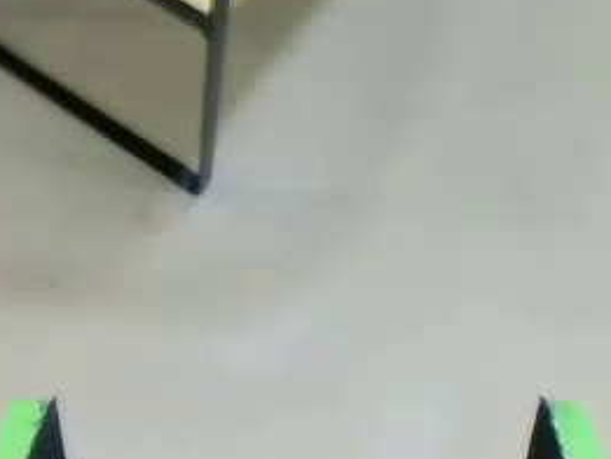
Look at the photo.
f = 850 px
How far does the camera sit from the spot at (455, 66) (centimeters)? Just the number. 49
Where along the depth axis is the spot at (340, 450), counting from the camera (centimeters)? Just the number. 40
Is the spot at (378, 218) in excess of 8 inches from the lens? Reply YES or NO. YES
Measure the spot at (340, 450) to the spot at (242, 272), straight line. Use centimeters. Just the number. 10
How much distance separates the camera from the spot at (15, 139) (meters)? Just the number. 0.43
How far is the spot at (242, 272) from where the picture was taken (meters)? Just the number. 0.43
